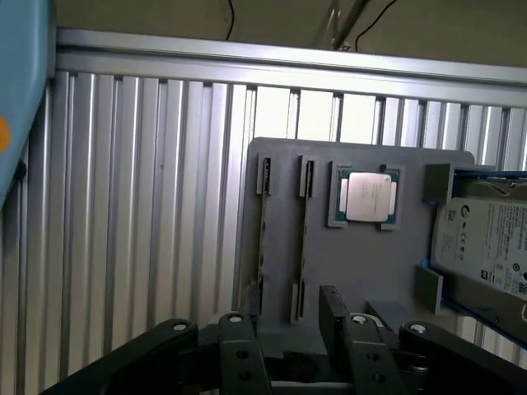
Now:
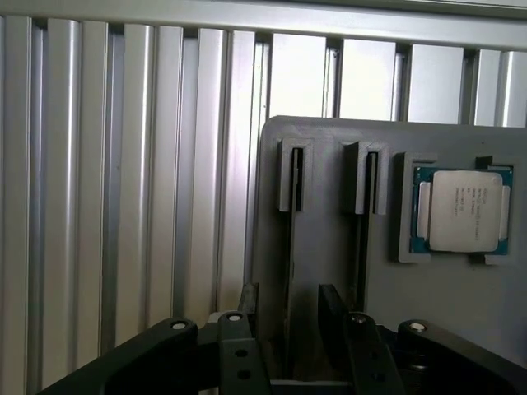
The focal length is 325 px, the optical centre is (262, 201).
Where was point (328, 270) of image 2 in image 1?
[287, 231]
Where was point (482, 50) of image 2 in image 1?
[387, 98]
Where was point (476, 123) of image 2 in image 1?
[383, 143]
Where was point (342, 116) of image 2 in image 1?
[298, 137]
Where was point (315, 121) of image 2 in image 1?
[281, 140]
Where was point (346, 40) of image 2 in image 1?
[302, 90]
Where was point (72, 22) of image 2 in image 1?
[137, 78]
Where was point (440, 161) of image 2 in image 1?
[354, 166]
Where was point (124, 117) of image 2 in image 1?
[166, 136]
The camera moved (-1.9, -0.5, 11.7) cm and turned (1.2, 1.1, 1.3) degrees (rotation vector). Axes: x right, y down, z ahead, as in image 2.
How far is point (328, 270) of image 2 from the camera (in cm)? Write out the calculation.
In image 1: (287, 231)
Lens distortion: small
Without the rotation = (287, 231) rotated by (-1.2, -1.1, -1.3) degrees = (282, 237)
Shift in x = 282 − 328 = -46 px
Pixels from centre = 282 − 262 = 20 px
Depth = (focal length × move right − pixels from centre × move ahead) ÷ shift = (325 × (-1.9) − 20 × 11.7) ÷ (-46) = (-617.5 − 234) ÷ (-46) = -851.5 ÷ (-46) = 18.5 cm
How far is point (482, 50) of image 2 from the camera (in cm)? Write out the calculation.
In image 1: (387, 98)
Lens distortion: small
Without the rotation = (387, 98) rotated by (-1.2, -1.1, -1.3) degrees = (377, 103)
Shift in x = 377 − 482 = -105 px
Pixels from centre = 377 − 262 = 115 px
Depth = (focal length × move right − pixels from centre × move ahead) ÷ shift = (325 × (-1.9) − 115 × 11.7) ÷ (-105) = (-617.5 − 1345.5) ÷ (-105) = -1963 ÷ (-105) = 18.7 cm
